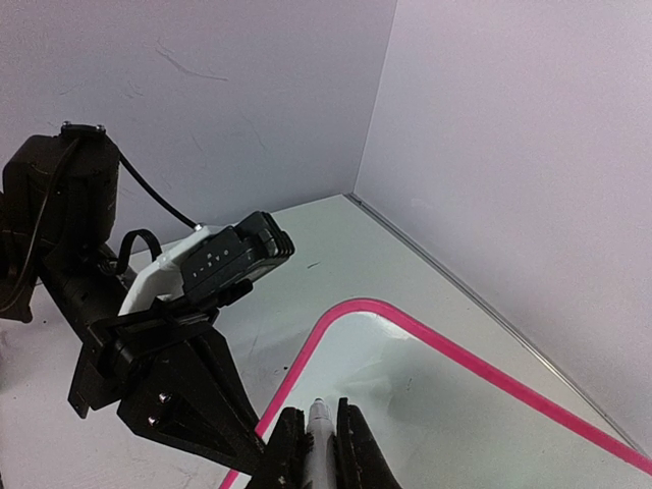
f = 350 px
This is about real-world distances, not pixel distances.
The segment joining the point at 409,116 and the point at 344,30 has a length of 7.7 inches.
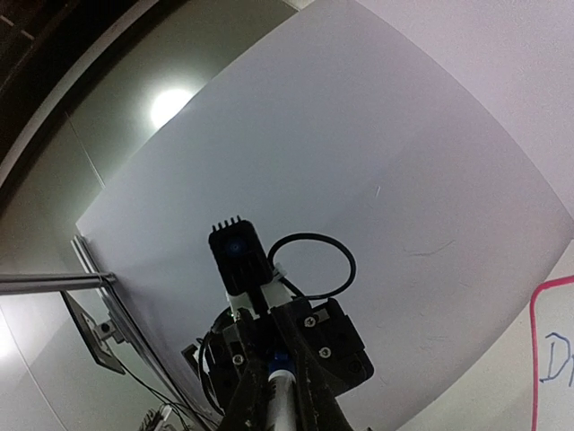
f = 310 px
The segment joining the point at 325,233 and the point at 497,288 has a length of 17.1 inches.
